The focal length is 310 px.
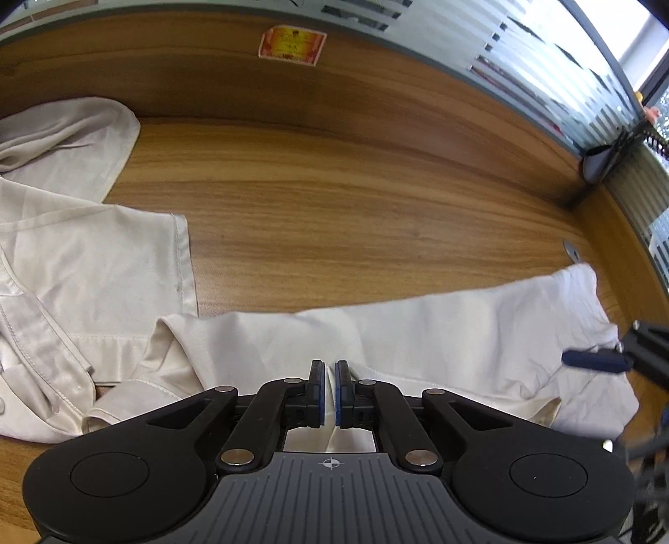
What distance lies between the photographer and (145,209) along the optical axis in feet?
0.707

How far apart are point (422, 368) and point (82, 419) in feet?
0.738

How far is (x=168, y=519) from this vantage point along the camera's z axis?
0.036m

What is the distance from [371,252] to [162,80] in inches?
11.23

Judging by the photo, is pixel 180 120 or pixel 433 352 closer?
pixel 433 352

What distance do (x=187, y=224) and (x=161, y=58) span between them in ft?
0.636

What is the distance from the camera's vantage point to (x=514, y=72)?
305 mm

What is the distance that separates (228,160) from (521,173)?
508 millimetres

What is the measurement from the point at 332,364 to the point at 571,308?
392 mm

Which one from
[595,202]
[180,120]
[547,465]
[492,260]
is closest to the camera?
[547,465]

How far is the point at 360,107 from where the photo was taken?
33.4 cm

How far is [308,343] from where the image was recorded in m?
0.198

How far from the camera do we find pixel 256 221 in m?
0.247

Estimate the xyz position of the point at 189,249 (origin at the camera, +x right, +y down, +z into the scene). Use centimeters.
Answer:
(-10.3, -2.5, 20.8)

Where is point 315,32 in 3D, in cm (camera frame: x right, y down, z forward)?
(-1.8, -25.7, 24.2)

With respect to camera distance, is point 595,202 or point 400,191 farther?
point 595,202

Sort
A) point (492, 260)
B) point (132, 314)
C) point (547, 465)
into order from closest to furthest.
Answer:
1. point (547, 465)
2. point (132, 314)
3. point (492, 260)

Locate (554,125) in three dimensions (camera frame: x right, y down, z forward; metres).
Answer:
(0.387, -0.277, 0.390)

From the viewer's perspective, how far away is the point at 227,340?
171 mm

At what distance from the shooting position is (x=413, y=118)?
0.359 m

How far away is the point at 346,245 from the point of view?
0.874 ft

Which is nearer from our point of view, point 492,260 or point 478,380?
point 478,380

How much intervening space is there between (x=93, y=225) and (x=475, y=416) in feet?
0.854
